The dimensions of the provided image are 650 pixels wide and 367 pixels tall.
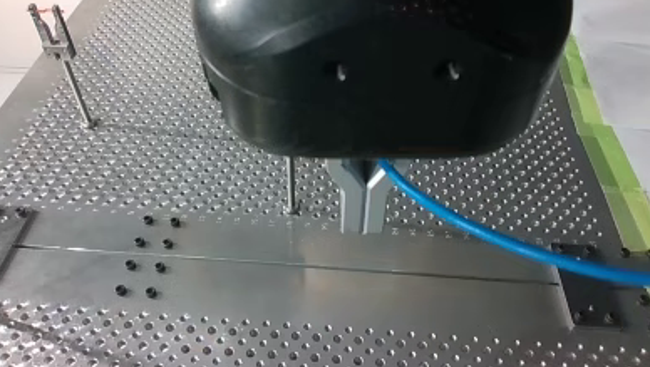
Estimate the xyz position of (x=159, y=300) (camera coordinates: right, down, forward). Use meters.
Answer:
(-0.164, 0.116, 0.504)

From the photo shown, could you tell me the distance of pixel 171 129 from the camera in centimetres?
67.8

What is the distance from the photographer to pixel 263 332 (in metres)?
0.48

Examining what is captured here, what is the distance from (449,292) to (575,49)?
540 millimetres

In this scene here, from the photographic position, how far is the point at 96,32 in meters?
0.83

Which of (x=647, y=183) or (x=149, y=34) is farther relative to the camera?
(x=149, y=34)

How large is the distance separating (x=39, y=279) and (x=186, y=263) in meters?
0.15

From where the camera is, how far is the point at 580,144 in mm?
684

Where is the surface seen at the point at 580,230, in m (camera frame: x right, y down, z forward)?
(0.291, 0.053, 0.583)

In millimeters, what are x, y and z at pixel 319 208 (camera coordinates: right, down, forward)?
(-7, 29, 593)

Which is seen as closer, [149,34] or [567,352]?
[567,352]

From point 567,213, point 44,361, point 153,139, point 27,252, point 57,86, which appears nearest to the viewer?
point 44,361

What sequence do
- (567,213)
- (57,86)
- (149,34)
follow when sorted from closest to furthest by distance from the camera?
(567,213) → (57,86) → (149,34)

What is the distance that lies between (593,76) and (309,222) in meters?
0.53

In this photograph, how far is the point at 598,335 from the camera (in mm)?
494

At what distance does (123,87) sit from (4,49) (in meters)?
1.43

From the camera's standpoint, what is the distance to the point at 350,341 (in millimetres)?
482

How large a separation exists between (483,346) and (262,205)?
0.28 metres

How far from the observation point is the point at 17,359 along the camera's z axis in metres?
0.46

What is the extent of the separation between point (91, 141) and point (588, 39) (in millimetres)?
798

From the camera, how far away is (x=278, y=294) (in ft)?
1.69

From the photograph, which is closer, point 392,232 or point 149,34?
point 392,232

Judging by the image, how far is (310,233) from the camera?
22.33 inches
